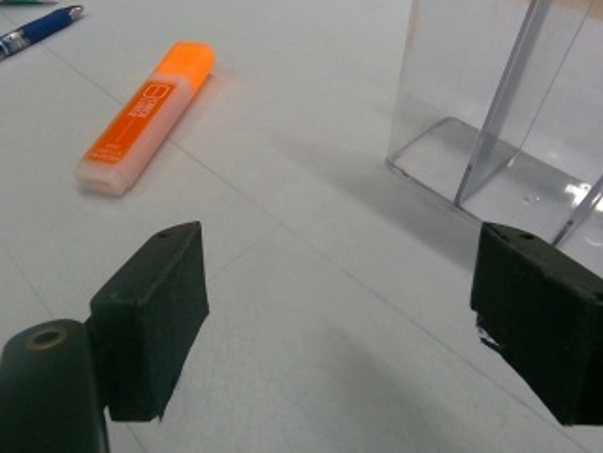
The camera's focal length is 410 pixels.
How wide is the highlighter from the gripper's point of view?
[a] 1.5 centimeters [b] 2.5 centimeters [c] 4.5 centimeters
[b] 2.5 centimeters
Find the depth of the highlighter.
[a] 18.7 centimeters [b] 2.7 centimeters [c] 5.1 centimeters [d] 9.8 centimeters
[a] 18.7 centimeters
